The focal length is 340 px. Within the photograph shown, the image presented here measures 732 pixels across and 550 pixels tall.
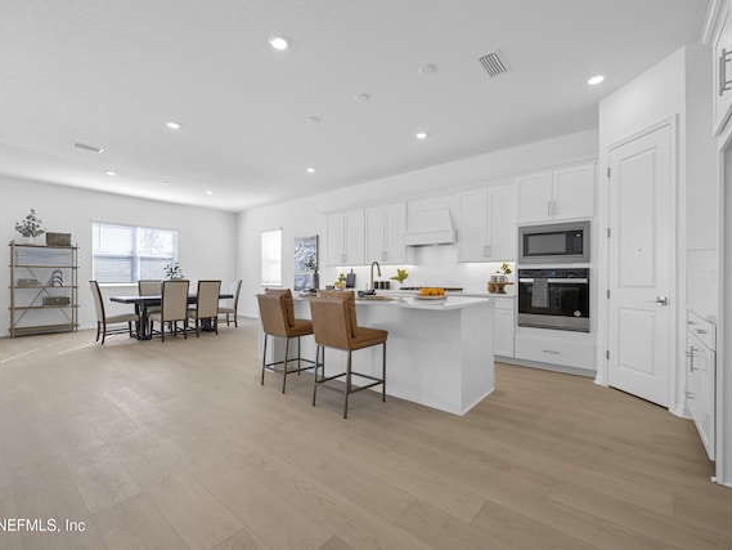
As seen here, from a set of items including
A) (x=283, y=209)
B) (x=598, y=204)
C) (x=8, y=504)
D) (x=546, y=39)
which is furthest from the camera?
(x=283, y=209)

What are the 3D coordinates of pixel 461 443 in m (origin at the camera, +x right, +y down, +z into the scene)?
(0.61, 1.09, 2.24)

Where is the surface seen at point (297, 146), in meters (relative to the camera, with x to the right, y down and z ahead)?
(-0.95, -1.78, 4.68)

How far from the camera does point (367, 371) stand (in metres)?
3.28

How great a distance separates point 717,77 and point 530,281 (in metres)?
2.51

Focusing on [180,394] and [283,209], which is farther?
[283,209]

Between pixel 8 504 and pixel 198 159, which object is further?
pixel 198 159

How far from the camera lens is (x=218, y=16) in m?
2.30

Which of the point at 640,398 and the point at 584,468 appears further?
the point at 640,398

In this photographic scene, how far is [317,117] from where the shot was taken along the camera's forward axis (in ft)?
12.6

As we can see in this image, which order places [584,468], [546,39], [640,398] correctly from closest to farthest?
[584,468]
[546,39]
[640,398]

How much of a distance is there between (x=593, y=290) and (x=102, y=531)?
449 cm

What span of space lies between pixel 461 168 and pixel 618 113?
2.24m

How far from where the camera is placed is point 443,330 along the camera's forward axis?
2.78 metres

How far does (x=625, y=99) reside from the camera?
331 centimetres

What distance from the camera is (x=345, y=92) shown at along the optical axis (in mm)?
3314

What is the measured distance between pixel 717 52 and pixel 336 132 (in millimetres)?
3300

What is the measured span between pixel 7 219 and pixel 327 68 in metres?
6.95

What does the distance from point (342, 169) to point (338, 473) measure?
484cm

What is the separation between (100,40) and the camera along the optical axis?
8.18 ft

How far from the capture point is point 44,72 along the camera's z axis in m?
2.87

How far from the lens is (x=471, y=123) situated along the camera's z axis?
13.3ft

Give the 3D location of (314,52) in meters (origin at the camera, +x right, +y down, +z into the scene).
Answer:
(-0.41, -1.77, 2.70)
